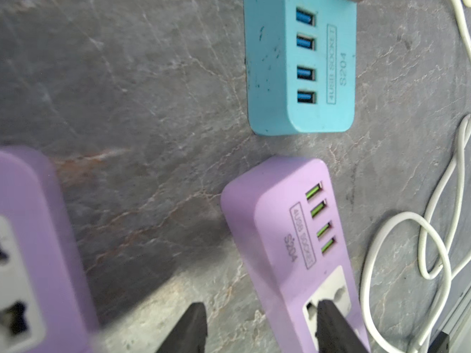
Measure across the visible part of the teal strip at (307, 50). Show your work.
Physical size ≈ 5.7 cm
Opposite edges: (245, 53), (356, 49)
Size in pixels = √((356 - 245)² + (53 - 49)²) = 111 px
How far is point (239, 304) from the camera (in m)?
0.136
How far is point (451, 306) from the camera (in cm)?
38.0
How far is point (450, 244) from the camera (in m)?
0.314
